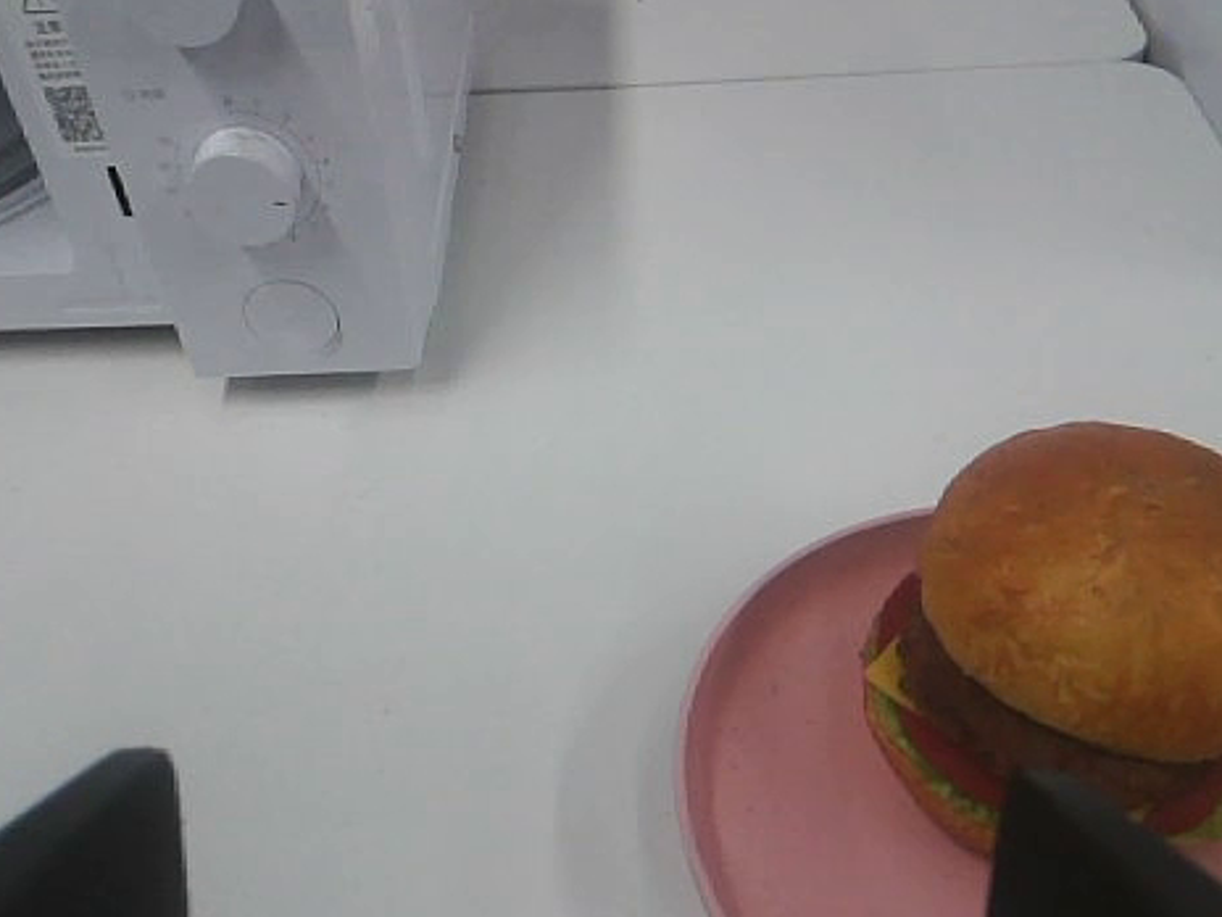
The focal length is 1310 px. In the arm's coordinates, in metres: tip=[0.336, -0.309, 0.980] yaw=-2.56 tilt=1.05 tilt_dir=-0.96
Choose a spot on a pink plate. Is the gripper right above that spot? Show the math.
Pink plate: at (807, 849)
Spot straight below the gripper: below the image
Gap right in the image ≈ 0.052 m
Gap up in the image ≈ 0.106 m
Image right, in the arm's axes = (cos(yaw), sin(yaw)) = (cos(-2.56), sin(-2.56)) = (-0.836, -0.549)
Image up, in the arm's axes = (-sin(yaw), cos(yaw)) = (0.549, -0.836)
Move = gap right × image right + gap up × image up = 0.052 × (-0.836, -0.549) + 0.106 × (0.549, -0.836) = (0.015, -0.117) m
New position = tip + move = (0.336, -0.309) + (0.015, -0.117) = (0.351, -0.426) m
Length of the move = √(0.015² + (-0.117)²) = 0.118 m
Lined up (within 0.02 m)? 0.118 ≥ 0.02, so no
